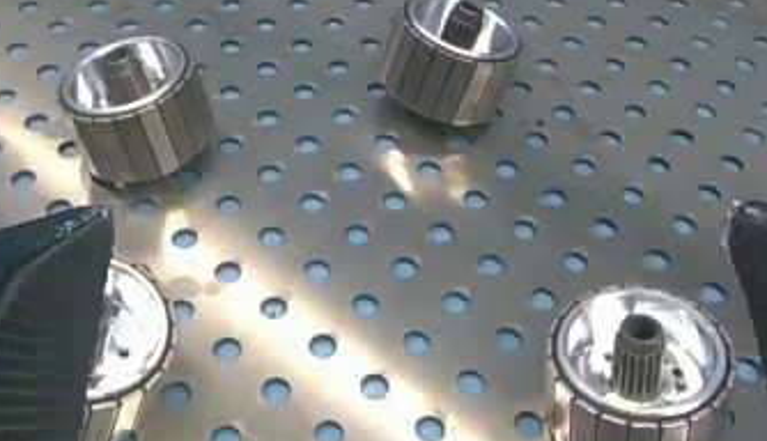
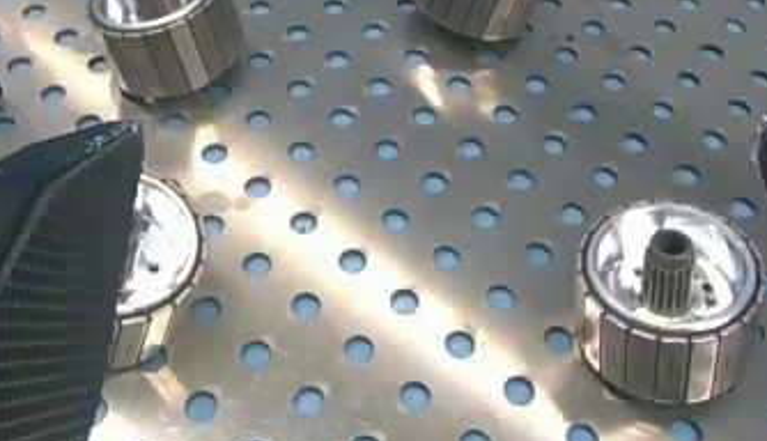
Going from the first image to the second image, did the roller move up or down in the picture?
up
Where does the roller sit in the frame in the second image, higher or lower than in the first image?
higher
